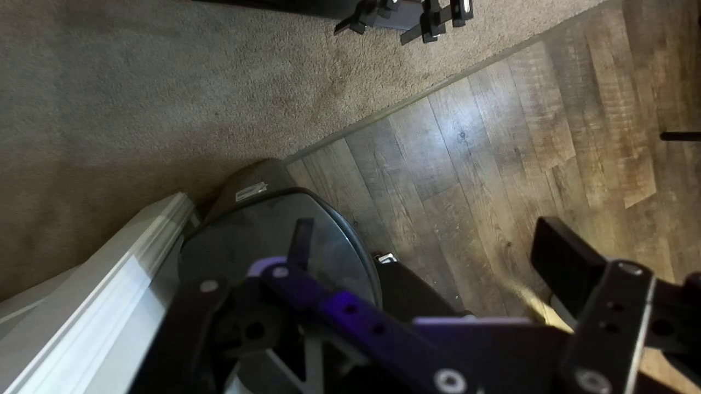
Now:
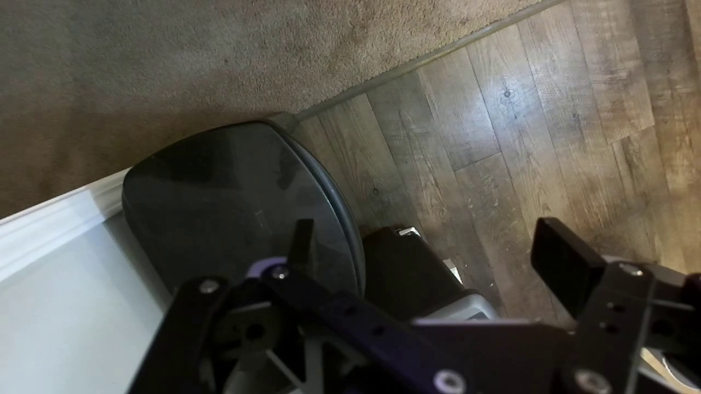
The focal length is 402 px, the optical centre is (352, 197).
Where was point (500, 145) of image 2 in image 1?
[459, 178]
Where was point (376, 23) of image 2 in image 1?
[352, 78]
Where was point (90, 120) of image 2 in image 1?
[79, 173]
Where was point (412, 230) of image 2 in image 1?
[389, 256]
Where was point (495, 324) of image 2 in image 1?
on the gripper
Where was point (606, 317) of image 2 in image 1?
on the gripper
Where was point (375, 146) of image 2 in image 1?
[354, 184]
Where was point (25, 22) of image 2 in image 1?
[10, 81]
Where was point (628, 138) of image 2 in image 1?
[557, 166]
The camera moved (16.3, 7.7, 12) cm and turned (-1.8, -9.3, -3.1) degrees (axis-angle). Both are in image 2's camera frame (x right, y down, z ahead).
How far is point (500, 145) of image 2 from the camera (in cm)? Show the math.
Same point in image 1: (459, 178)
Lens distortion: small
Without the rotation = (459, 178) rotated by (1.8, 9.3, 3.1) degrees = (534, 172)
Parallax in x = 534 - 500 = 34 px
Pixels from centre = 534 - 352 = 182 px
Depth = (focal length * move right - pixels from centre * move ahead) / parallax = (402 * 16.3 - 182 * 12) / 34 = (6552.6 - 2184) / 34 = 4368.6 / 34 = 128.5 cm
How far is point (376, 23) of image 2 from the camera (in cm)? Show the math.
Same point in image 1: (352, 78)
Lens distortion: small
Without the rotation = (352, 78) rotated by (1.8, 9.3, 3.1) degrees = (425, 64)
Parallax in x = 425 - 376 = 49 px
Pixels from centre = 425 - 352 = 73 px
Depth = (focal length * move right - pixels from centre * move ahead) / parallax = (402 * 16.3 - 73 * 12) / 49 = (6552.6 - 876) / 49 = 5676.6 / 49 = 115.8 cm
